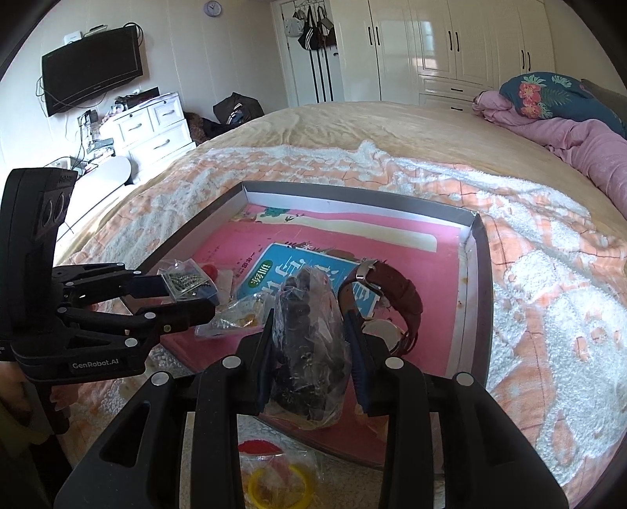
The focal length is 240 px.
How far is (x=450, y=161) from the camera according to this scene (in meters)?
0.40

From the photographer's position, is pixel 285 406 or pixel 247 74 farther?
pixel 247 74

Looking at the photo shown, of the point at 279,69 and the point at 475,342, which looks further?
the point at 279,69

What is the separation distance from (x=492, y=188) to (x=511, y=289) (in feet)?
0.72

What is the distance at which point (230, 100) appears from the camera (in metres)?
1.88

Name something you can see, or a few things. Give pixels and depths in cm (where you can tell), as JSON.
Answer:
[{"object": "shallow tray", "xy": [480, 274], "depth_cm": 15.7}, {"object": "brown-strapped watch", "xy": [392, 290], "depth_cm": 11.0}, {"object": "bag", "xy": [280, 482]}, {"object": "blanket", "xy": [549, 313]}]

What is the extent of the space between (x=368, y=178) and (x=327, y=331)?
313mm

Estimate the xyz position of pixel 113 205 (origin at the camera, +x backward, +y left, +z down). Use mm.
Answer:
(-510, 576, -151)

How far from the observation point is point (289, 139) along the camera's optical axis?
625 mm

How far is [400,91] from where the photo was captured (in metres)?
1.89

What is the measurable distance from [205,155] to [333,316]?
0.72 meters

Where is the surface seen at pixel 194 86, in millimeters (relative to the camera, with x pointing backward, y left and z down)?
(-1562, 1049, -1539)

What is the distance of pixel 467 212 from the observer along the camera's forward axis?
7.87 inches

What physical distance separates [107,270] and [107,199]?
1276mm

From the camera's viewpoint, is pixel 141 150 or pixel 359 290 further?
pixel 141 150

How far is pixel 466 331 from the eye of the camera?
0.481ft

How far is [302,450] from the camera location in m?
0.11

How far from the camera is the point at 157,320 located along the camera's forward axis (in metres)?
0.12
